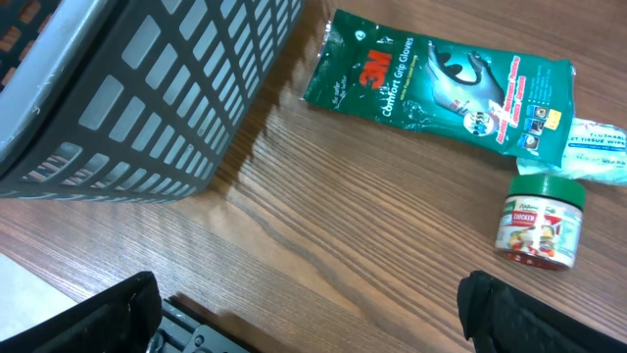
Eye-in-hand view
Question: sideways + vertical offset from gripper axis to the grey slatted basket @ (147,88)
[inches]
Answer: In the gripper frame, pointing the fingers straight at the grey slatted basket @ (147,88) calls for a shift of 3.7 inches to the left and 1.5 inches up.

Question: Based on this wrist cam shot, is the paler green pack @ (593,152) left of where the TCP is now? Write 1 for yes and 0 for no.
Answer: 0

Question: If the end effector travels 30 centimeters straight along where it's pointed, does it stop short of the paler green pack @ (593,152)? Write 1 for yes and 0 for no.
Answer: 0

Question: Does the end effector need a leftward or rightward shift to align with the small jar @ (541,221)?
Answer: For the small jar @ (541,221), it's right.

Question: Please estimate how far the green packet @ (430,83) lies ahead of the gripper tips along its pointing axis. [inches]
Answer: 12.6 inches forward.

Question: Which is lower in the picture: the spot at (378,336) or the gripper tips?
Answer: In the picture, the spot at (378,336) appears lower than the gripper tips.

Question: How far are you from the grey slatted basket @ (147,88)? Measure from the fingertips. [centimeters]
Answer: The grey slatted basket @ (147,88) is 15.3 centimeters away.

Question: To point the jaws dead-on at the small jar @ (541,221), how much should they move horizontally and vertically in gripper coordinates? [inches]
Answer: The in-plane displacement from the gripper axis to the small jar @ (541,221) amounts to 8.6 inches to the right and 3.9 inches down.

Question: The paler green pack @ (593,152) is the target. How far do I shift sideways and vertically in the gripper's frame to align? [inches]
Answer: The alignment correction needed for the paler green pack @ (593,152) in the gripper frame is 11.8 inches to the right and 2.1 inches down.

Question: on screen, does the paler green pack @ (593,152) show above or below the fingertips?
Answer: In the camera image, the paler green pack @ (593,152) is above the fingertips.

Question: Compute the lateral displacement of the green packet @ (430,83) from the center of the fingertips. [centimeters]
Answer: 14.0 centimeters to the right to line up with the green packet @ (430,83).

